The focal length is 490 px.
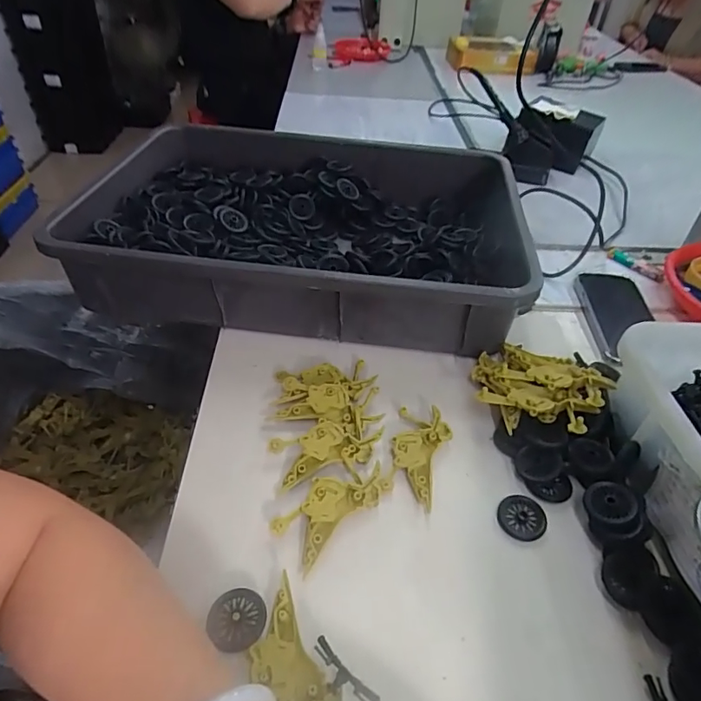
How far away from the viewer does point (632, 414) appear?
409 mm

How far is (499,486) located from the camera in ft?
1.36

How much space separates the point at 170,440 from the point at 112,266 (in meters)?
0.41

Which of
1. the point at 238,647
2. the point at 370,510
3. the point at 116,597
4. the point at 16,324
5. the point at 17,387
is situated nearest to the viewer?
the point at 116,597

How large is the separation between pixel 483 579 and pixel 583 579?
74 millimetres

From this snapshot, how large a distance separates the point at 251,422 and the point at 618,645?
327 mm

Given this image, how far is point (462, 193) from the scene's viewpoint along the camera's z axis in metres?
0.72

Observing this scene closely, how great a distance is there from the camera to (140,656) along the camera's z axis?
24.2 cm

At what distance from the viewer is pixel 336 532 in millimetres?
371

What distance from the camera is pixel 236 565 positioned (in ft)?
1.17

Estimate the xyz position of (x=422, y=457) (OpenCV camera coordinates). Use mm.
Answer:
(62, 93, 424)

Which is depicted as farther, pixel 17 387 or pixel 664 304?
pixel 17 387

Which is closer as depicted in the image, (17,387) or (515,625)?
(515,625)

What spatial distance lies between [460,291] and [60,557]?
360 millimetres

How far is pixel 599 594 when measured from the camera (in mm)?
352

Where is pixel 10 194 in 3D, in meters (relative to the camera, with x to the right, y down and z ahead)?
(-1.386, -0.635, 1.988)

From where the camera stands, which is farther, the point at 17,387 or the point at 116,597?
the point at 17,387

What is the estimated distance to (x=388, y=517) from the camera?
1.268 ft

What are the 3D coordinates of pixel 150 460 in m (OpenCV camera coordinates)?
(-0.336, 0.185, 0.820)

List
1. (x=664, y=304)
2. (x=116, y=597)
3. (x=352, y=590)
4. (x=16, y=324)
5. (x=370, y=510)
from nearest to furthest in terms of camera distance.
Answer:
(x=116, y=597) → (x=352, y=590) → (x=370, y=510) → (x=664, y=304) → (x=16, y=324)

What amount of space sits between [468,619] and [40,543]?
0.900 feet

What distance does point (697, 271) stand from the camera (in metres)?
0.64

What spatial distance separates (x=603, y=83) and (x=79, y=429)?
4.783ft
